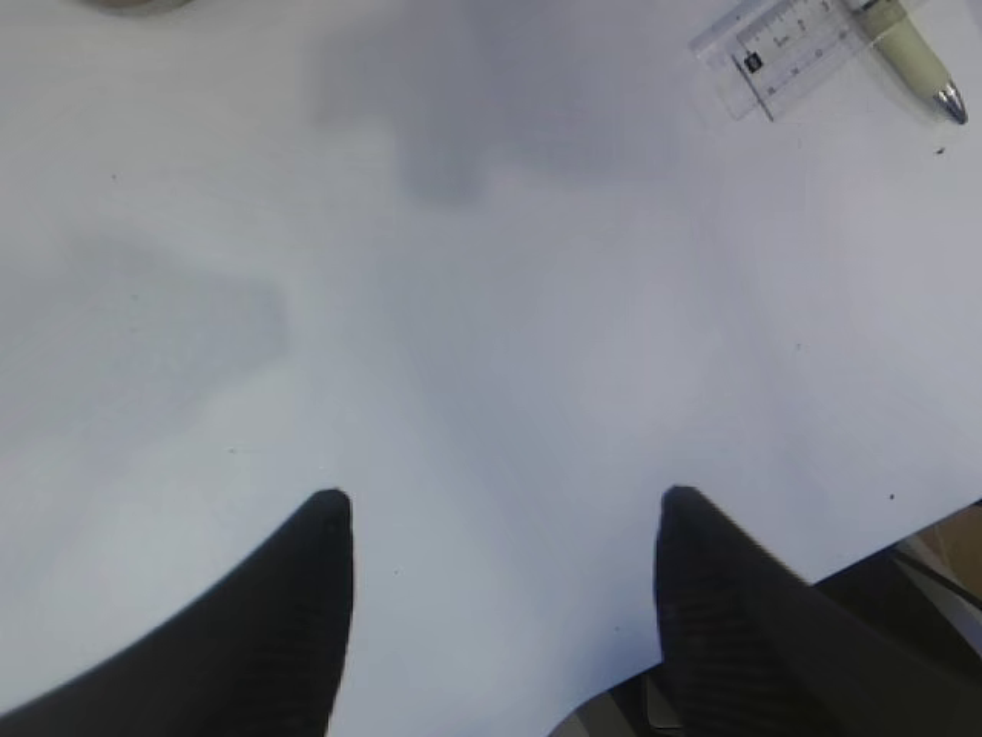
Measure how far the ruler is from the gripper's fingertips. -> around 20.6 centimeters
